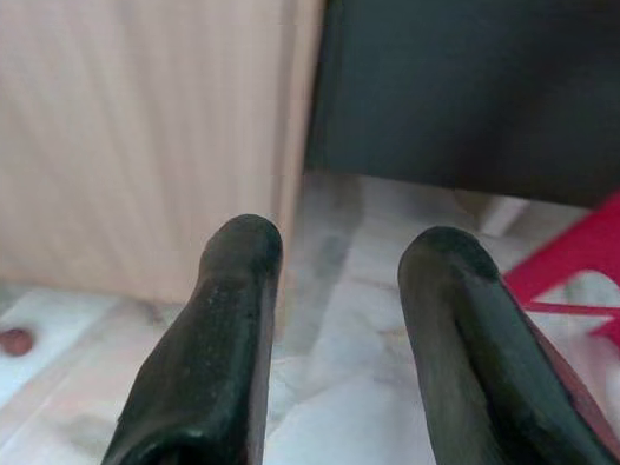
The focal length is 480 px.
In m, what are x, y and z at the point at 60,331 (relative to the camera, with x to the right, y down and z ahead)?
(-0.363, 0.144, 0.697)

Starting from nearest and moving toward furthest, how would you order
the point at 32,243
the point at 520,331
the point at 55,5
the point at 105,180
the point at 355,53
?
the point at 520,331
the point at 55,5
the point at 105,180
the point at 355,53
the point at 32,243

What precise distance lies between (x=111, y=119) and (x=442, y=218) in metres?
0.669

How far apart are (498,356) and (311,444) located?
0.649m

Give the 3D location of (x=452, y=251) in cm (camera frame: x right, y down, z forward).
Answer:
(2.6, 0.3, 8.8)

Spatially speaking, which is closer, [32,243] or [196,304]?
[196,304]

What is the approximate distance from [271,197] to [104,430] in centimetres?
43.0

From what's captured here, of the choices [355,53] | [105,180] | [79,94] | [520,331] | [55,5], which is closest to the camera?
[520,331]

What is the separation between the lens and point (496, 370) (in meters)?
0.062

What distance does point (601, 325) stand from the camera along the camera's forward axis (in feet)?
2.613

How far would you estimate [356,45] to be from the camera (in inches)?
18.48

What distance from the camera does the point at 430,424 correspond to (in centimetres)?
8.7

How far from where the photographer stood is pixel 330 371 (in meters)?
0.715

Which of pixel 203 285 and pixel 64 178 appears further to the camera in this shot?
pixel 64 178

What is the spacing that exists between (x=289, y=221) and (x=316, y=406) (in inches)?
13.62

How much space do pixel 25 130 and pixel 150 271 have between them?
233 millimetres

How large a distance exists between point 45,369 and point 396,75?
0.601m

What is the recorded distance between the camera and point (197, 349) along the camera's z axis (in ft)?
0.200

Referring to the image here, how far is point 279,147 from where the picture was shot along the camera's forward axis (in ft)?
1.203

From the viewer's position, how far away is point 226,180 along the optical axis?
40.7cm

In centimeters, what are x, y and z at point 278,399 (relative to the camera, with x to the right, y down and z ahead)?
(-4.5, 23.7, 68.3)

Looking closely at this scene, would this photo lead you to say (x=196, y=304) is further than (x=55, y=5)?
No

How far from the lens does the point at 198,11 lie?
277mm
